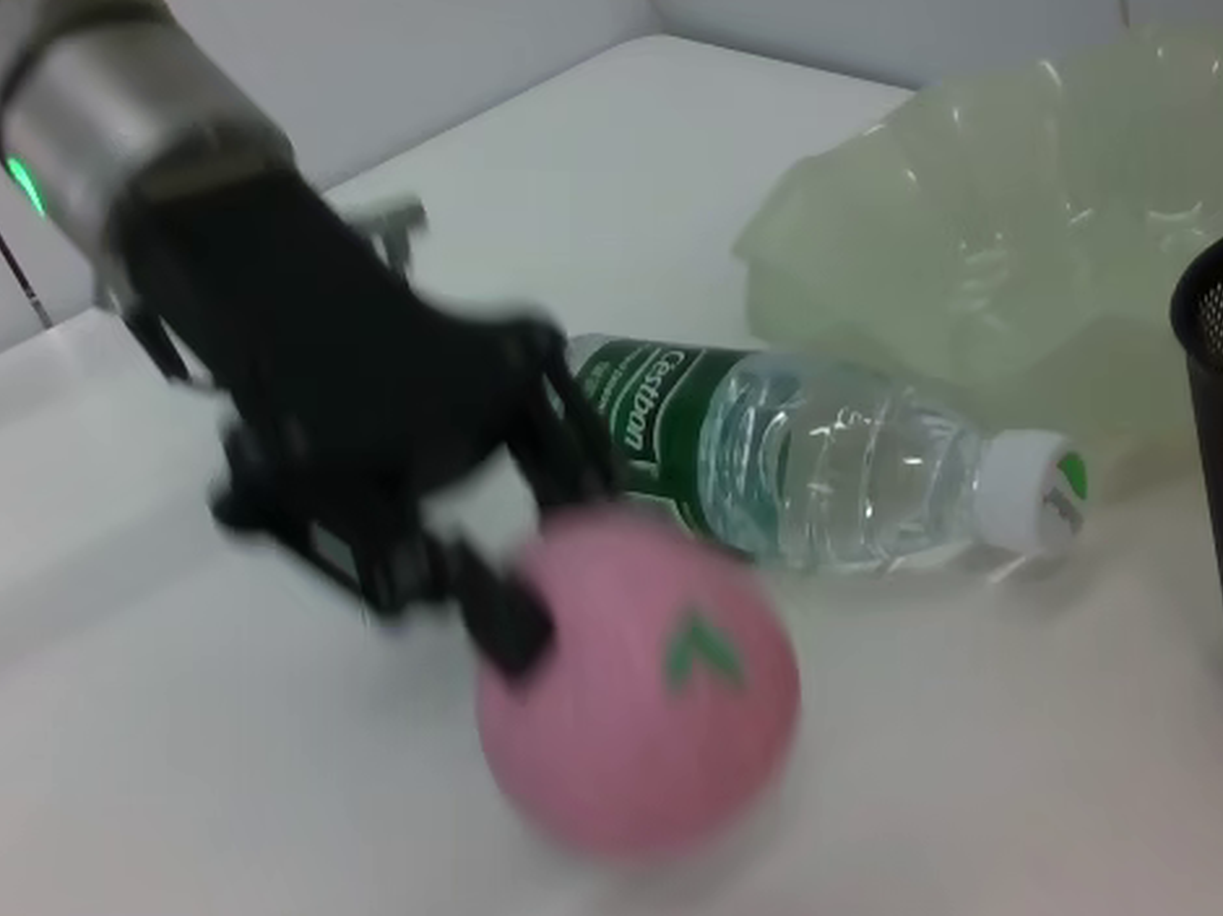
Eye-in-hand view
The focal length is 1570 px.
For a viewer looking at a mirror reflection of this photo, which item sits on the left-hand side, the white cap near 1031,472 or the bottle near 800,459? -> the white cap
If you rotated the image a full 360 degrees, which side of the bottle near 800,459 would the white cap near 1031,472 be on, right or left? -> right
